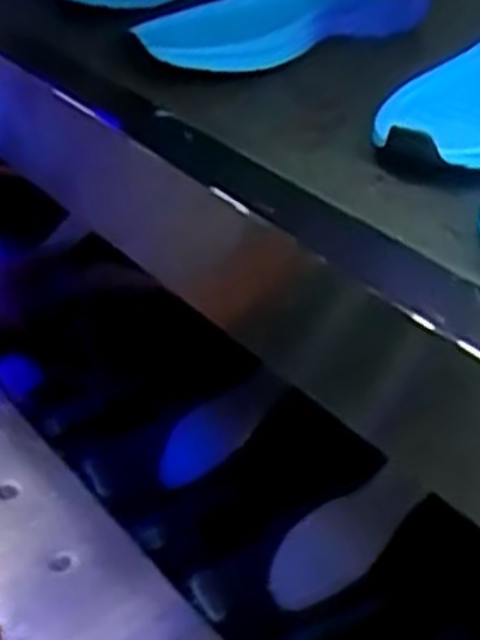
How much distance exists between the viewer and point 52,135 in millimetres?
765

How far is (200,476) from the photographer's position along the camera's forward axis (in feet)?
3.328

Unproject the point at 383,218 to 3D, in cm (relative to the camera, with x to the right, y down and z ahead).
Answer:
(7.7, -5.5, 51.5)

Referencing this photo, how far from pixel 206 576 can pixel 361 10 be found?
532 mm

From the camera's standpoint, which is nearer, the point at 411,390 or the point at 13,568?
the point at 411,390

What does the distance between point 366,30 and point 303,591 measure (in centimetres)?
49.6

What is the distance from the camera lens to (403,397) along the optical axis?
1.810 feet

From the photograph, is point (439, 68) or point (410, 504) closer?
point (439, 68)

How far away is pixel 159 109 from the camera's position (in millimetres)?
685

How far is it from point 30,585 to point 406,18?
574mm

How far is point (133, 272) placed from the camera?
42.60 inches

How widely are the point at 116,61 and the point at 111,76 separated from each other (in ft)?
0.074

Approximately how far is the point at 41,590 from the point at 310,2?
54.6 cm

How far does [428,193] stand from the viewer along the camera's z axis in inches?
20.73

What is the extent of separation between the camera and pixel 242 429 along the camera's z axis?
102.7 centimetres

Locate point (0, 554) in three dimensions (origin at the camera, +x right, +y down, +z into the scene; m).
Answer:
(-0.218, 0.213, 0.891)

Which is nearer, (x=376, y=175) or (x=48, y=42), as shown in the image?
(x=376, y=175)

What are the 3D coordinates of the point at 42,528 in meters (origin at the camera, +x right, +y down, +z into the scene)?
(-0.184, 0.194, 0.913)

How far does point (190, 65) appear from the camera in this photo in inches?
26.22

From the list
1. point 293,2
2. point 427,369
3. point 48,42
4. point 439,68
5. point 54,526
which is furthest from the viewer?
point 54,526

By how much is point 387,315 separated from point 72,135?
12.53 inches

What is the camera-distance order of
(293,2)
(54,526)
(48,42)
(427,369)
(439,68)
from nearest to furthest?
1. (427,369)
2. (439,68)
3. (293,2)
4. (48,42)
5. (54,526)

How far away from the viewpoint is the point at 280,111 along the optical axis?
65.5cm
